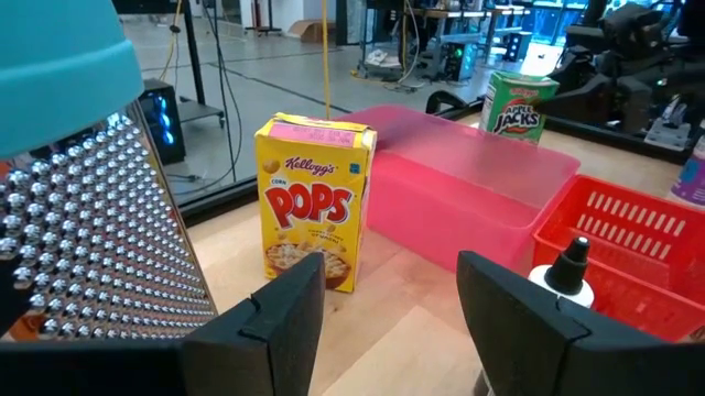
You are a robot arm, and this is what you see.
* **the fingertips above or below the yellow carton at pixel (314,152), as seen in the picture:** below
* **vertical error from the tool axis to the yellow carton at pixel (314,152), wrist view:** 0.7 cm up
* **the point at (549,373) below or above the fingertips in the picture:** below
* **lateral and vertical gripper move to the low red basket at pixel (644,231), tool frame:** 26.0 cm to the right / 8.4 cm down
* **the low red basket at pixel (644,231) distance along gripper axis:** 20.5 cm
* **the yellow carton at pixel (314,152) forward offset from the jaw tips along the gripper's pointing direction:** 12.8 cm
